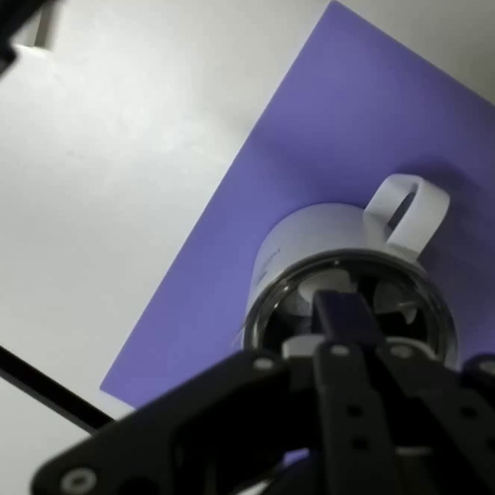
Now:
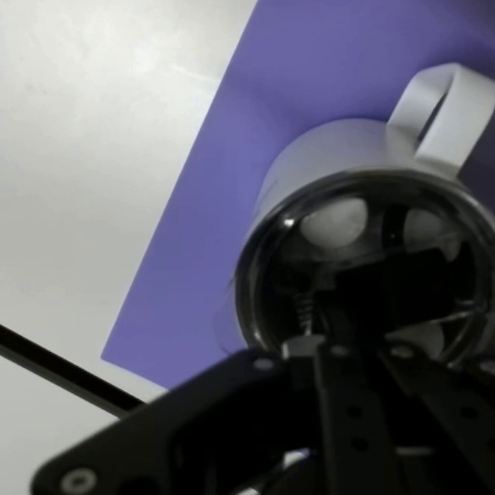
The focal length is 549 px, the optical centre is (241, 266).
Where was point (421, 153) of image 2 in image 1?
[391, 241]
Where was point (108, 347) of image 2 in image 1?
[107, 379]
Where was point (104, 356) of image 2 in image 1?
[102, 387]
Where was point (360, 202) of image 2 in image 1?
[343, 272]
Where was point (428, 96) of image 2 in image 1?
[397, 194]
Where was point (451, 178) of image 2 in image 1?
[413, 261]
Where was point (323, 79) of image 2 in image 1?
[315, 170]
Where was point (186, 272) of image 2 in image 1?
[184, 317]
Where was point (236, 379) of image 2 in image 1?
on the gripper
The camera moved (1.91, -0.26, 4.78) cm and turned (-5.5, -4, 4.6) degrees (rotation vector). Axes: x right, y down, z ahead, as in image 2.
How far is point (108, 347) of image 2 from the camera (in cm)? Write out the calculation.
In image 1: (107, 379)
Lens distortion: small
Without the rotation = (107, 379) rotated by (5.5, 4, -4.6) degrees = (156, 332)
Disparity in x = 156 − 108 = 48 px
Pixels from centre = 156 − 241 = -85 px
Depth = (focal length × move right − pixels from centre × move ahead) ÷ disparity = (549 × 1.91 − (-85) × 4.78) ÷ 48 = (1048.59 − (-406.3)) ÷ 48 = 1454.89 ÷ 48 = 30.3 cm
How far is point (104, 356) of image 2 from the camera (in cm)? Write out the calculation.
In image 1: (102, 387)
Lens distortion: small
Without the rotation = (102, 387) rotated by (5.5, 4, -4.6) degrees = (152, 340)
Disparity in x = 152 − 104 = 48 px
Pixels from centre = 152 − 241 = -89 px
Depth = (focal length × move right − pixels from centre × move ahead) ÷ disparity = (549 × 1.91 − (-89) × 4.78) ÷ 48 = (1048.59 − (-425.42)) ÷ 48 = 1474.01 ÷ 48 = 30.7 cm
